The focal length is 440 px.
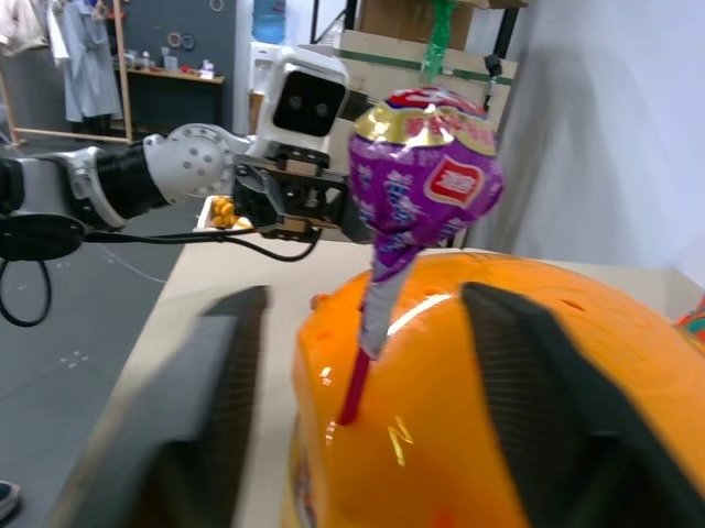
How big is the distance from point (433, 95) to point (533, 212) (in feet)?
3.81

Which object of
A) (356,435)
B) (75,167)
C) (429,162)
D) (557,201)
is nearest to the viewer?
(429,162)

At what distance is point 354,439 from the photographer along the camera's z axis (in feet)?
0.42

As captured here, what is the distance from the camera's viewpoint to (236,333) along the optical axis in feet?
0.25

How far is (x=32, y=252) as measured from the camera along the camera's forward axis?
321 mm

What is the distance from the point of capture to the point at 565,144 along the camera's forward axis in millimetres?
1043

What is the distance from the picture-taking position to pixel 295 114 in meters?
0.27

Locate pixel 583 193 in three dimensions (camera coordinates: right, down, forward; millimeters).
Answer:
(538, -151, 979)

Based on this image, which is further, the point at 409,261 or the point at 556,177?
the point at 556,177

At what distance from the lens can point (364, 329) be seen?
10.4 centimetres

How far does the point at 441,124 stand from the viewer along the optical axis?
84mm

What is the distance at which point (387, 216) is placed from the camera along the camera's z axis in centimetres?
8.6

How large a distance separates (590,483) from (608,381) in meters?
0.02

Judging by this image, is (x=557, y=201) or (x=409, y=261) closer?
(x=409, y=261)

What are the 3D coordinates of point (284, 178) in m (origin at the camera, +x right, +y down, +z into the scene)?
(-0.040, -0.053, 0.285)

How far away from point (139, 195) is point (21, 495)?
1.08m

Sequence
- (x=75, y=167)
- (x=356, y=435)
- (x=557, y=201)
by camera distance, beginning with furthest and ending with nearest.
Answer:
(x=557, y=201) > (x=75, y=167) > (x=356, y=435)

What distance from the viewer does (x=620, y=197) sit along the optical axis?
88.7cm

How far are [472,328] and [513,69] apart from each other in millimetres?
1157

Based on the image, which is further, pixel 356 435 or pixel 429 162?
pixel 356 435

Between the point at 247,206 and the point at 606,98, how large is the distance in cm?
95.5

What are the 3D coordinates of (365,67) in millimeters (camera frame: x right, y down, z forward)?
(42, -435, 980)

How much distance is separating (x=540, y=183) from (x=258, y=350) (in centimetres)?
118.1
